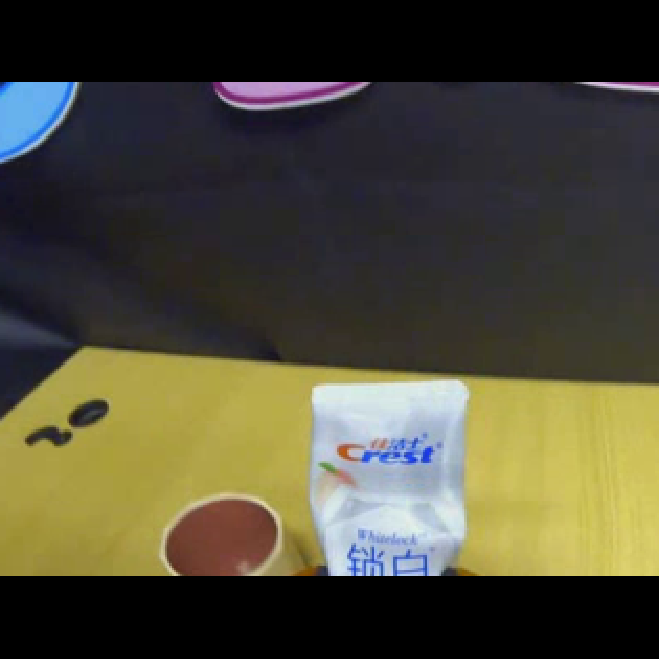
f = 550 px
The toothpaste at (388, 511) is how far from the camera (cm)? 12.9 cm
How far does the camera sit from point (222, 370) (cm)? 60.9 cm
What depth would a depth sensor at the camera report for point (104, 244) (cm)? 50.4 cm
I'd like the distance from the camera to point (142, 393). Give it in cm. 59.1 cm
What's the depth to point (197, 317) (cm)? 56.5 cm
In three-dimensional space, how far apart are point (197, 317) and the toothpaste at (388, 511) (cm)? 46.9 cm
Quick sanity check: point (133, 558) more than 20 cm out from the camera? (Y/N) Y
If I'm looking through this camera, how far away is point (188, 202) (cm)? 43.8 cm
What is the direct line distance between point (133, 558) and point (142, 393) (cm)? 24.7 cm
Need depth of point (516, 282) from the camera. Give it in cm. 41.9 cm
